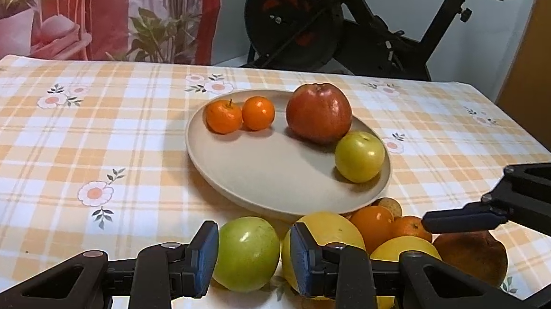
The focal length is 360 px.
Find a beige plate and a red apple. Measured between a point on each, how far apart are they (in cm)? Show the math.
Beige plate: at (276, 175), depth ≈ 32.1 cm
Red apple: at (318, 113), depth ≈ 34.1 cm
Gap in the image plane ≈ 7.3 cm
Depth gap = 34.1 - 32.1 = 2.0 cm
Distance = sqrt(gap in the image plane^2 + depth gap^2) = sqrt(7.3^2 + 2.0^2) = 7.6 cm
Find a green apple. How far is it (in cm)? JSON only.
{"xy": [250, 243], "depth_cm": 20.8}
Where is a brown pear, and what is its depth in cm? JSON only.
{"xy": [476, 254], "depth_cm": 19.9}
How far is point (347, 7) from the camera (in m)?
1.306
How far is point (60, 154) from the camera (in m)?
0.305
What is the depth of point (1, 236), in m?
0.217
